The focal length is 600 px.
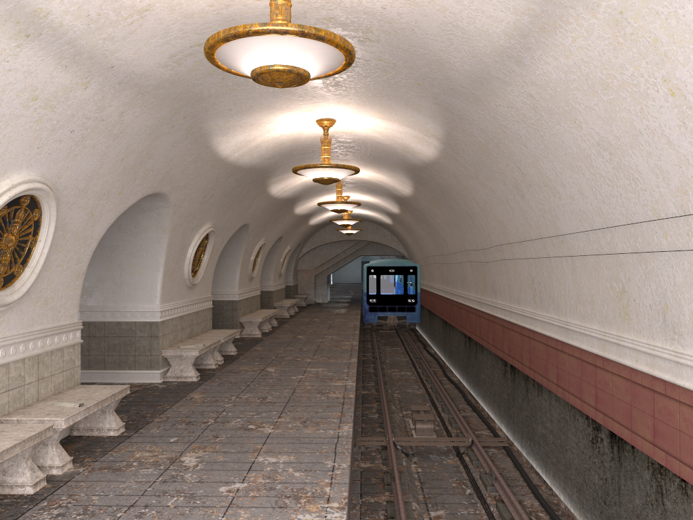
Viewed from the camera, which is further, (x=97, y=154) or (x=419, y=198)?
(x=419, y=198)

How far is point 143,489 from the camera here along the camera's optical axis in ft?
16.3

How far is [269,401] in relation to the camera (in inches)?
323

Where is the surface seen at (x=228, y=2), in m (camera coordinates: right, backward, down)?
(-0.94, -4.77, -2.05)

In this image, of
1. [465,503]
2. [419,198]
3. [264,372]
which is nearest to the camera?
[465,503]

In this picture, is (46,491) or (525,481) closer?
(46,491)

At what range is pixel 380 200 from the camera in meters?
18.0

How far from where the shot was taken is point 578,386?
21.3 ft

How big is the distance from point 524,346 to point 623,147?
4.84 metres

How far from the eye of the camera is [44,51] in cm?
425

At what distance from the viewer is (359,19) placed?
16.9 feet

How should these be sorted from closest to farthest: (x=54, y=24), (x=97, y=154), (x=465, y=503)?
(x=54, y=24) → (x=97, y=154) → (x=465, y=503)

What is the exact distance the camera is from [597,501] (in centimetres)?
624

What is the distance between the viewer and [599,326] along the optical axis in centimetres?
587

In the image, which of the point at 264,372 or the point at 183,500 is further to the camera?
the point at 264,372

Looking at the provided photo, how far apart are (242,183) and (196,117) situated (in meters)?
4.09

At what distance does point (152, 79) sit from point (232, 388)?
16.5ft

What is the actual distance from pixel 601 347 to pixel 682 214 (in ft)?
7.02

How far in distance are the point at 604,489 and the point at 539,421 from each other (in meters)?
2.26

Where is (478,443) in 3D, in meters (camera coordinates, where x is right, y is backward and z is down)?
(1.96, -8.93, 2.74)

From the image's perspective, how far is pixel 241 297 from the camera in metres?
16.0

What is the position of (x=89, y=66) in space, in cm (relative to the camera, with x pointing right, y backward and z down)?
(-204, -476, -154)

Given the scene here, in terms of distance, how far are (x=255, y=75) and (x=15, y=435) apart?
11.2 feet
